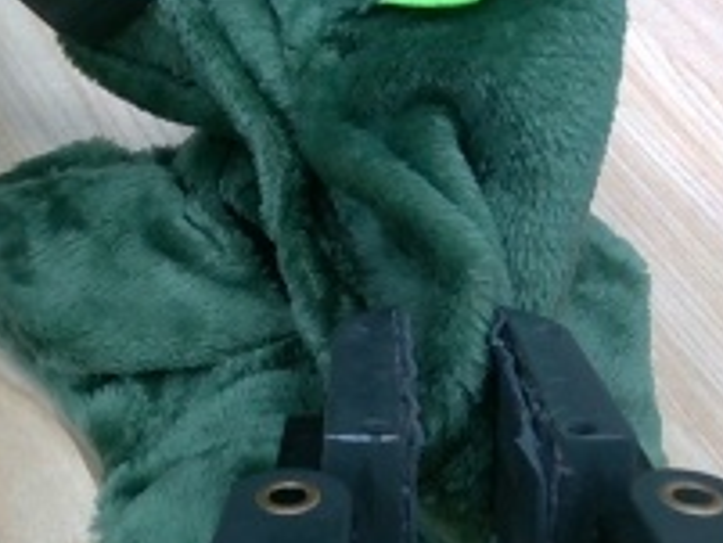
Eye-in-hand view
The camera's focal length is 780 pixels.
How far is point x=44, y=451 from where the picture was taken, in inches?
About 6.7 in from the camera.

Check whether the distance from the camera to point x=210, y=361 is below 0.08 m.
No

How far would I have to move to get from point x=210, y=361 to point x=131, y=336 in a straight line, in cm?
Roughly 1.7 cm in a straight line.

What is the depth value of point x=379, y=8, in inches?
Somewhere near 5.1 in.

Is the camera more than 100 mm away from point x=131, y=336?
Yes

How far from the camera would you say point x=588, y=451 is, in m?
It's 0.073 m away.

